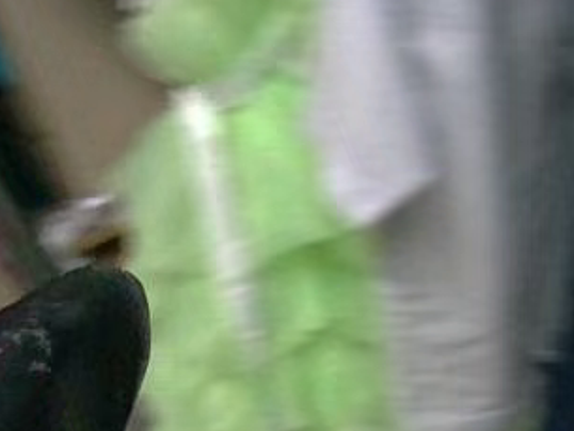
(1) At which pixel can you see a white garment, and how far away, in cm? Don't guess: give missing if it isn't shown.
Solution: 420,89, 39.8 centimeters
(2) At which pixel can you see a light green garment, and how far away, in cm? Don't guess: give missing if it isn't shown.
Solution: 232,296, 60.3 centimeters
